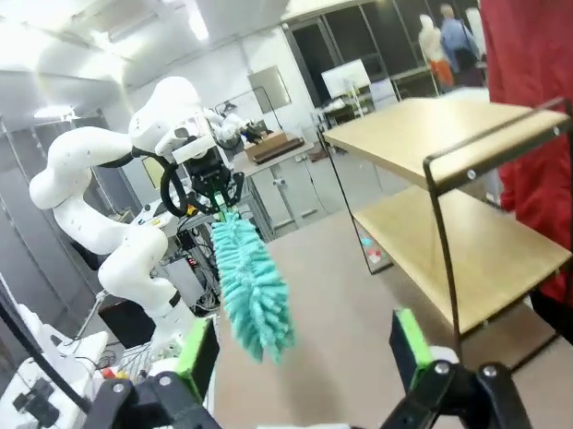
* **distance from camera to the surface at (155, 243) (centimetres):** 89.1
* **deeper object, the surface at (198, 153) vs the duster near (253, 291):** surface at (198, 153)
